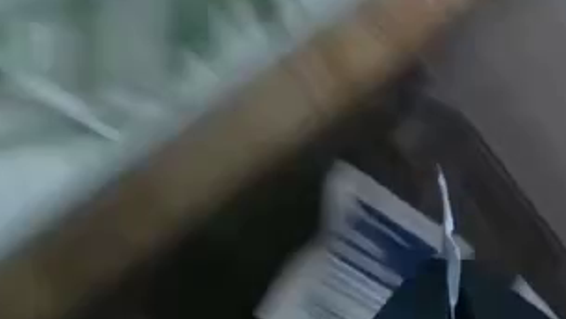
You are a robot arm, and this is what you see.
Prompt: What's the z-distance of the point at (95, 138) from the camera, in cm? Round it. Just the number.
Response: 17

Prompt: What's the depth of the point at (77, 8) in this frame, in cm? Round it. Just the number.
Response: 17

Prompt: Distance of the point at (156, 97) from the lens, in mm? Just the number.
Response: 169

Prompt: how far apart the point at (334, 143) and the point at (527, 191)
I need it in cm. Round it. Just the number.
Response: 7

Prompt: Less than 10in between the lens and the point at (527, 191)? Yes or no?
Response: yes

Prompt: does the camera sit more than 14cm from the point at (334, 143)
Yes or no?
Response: yes

